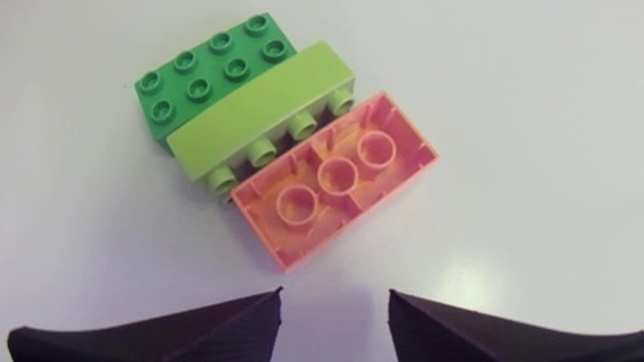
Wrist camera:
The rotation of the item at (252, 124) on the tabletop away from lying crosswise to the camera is 36°.
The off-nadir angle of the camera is 16°.
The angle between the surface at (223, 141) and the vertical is 85°.
